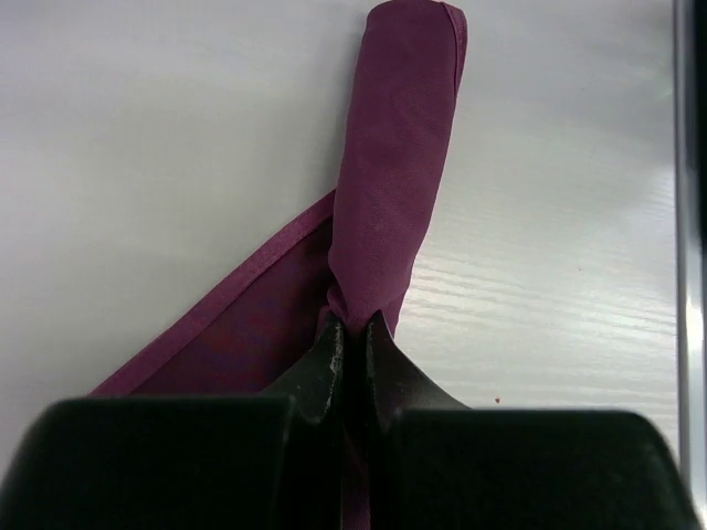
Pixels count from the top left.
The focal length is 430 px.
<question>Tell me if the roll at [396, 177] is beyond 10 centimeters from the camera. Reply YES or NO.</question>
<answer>YES</answer>
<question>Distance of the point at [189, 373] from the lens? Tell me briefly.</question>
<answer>15.0 centimeters.</answer>
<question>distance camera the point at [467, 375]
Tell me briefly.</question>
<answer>Maybe 17.5 centimeters.</answer>
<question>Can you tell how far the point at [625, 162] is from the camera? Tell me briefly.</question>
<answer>21.1 centimeters.</answer>
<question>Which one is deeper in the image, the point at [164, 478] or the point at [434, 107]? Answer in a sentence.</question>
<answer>My answer is the point at [434, 107].</answer>
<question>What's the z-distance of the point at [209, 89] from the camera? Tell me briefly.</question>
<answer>Roughly 16.8 centimeters.</answer>
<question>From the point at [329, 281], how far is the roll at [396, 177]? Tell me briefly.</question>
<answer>Just about 4.6 centimeters.</answer>
